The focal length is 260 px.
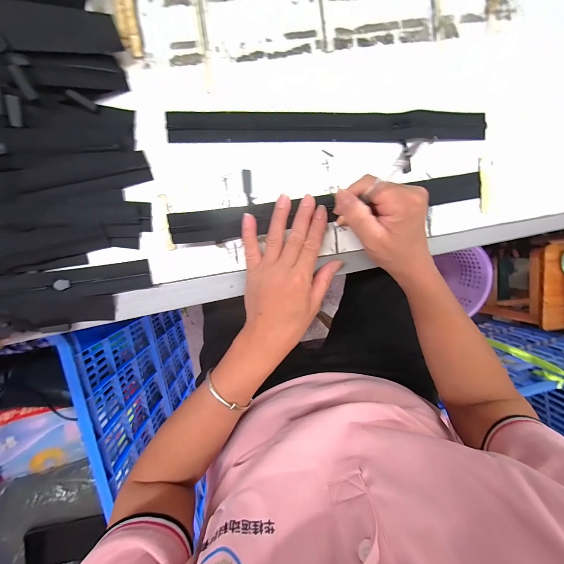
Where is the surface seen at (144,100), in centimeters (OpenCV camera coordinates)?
(-14.1, -18.7, 26.9)

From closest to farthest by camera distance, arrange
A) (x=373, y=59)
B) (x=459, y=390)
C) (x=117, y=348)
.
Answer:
(x=373, y=59) → (x=459, y=390) → (x=117, y=348)

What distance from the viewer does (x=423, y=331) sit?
0.316 m

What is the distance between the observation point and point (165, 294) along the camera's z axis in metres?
0.299

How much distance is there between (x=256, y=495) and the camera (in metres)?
0.203

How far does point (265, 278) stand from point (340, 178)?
0.468 feet

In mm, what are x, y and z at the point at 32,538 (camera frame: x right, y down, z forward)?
(-520, 533, 545)

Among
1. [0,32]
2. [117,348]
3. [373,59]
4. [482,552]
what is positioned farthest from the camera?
[117,348]

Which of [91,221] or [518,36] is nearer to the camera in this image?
[91,221]

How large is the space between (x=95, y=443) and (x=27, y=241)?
0.381 meters

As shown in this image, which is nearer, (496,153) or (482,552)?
(482,552)

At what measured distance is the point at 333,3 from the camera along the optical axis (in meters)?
0.275

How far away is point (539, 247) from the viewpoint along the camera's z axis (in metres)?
0.677

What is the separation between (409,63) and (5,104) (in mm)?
387

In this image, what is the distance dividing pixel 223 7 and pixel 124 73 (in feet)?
0.398

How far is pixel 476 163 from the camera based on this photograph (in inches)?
12.11

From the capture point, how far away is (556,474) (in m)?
0.203

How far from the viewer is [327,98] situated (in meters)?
0.281

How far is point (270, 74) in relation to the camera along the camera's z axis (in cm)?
27.7

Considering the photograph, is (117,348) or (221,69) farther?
(117,348)

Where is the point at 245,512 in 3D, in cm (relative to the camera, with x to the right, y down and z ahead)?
(-2.7, 16.9, 19.1)

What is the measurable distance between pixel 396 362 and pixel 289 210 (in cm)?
30.3

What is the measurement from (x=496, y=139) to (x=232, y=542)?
0.459 m
